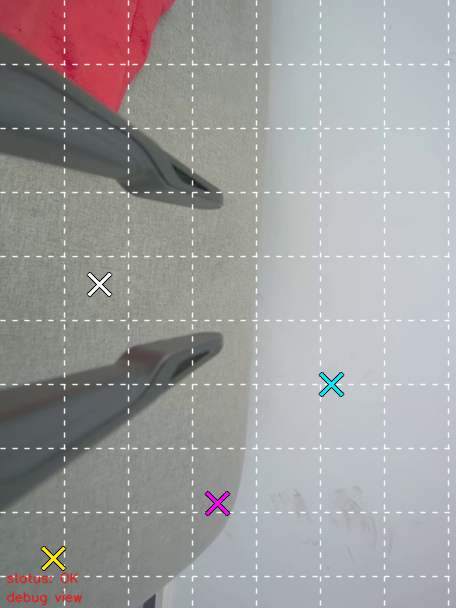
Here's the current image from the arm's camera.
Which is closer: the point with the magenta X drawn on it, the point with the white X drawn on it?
point with the white X drawn on it
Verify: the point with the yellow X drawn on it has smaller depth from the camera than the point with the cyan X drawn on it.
yes
